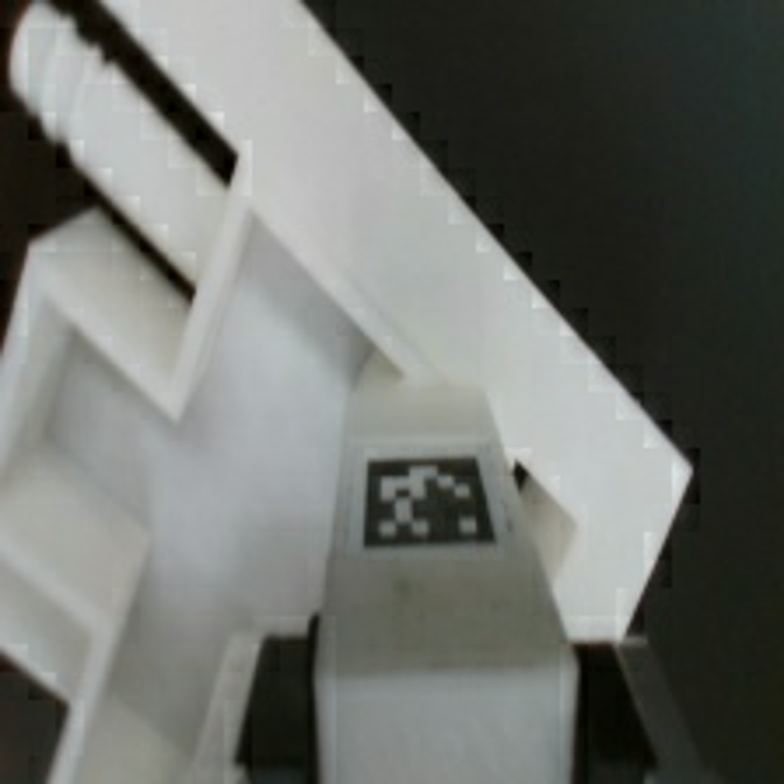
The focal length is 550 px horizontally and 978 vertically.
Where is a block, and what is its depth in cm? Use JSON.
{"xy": [428, 554], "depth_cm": 7.6}
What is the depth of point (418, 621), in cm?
6.8
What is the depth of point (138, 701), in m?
0.163
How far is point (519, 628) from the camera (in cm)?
6.8
